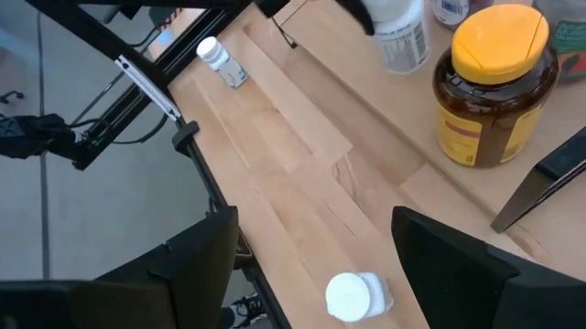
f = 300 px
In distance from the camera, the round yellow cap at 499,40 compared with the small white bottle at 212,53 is closer.
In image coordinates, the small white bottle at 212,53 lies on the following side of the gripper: left.
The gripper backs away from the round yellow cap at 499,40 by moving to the left.
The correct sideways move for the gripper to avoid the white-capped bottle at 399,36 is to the left.
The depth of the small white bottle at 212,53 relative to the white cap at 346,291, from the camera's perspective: farther.
